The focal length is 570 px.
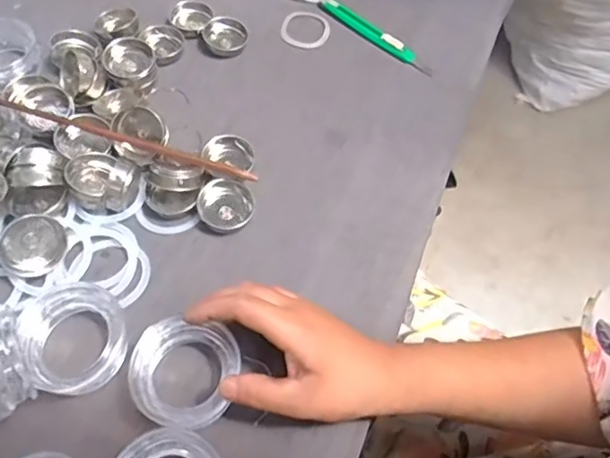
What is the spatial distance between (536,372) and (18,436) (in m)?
0.330

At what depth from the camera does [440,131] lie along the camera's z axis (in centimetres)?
52.5

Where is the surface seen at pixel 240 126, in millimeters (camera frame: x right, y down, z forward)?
(-57, -93, 496)

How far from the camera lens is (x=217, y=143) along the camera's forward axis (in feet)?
1.579

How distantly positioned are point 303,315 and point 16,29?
39.5cm

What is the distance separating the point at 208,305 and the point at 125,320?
0.258ft

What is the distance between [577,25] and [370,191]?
3.747ft

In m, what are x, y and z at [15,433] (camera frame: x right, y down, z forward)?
(-0.186, 0.129, 0.387)

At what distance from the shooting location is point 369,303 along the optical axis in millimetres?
433

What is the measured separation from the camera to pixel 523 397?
1.172 feet

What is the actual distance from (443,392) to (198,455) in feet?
0.507

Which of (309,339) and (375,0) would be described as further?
(375,0)

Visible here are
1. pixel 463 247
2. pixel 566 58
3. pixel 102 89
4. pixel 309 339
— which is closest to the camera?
pixel 309 339

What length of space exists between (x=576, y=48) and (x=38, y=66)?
130.7cm

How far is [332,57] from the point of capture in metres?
0.568

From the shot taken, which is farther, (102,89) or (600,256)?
(600,256)

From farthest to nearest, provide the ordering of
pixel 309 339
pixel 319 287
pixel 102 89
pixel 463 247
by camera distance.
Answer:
1. pixel 463 247
2. pixel 102 89
3. pixel 319 287
4. pixel 309 339

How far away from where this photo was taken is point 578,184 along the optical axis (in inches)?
53.32

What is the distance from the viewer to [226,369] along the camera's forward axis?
15.21 inches

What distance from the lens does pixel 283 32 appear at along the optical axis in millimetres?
569

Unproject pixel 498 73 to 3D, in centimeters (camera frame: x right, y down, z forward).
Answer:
(52.6, -42.6, 149.1)

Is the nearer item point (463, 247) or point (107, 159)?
point (107, 159)

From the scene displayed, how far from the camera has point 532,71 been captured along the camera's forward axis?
4.844 ft
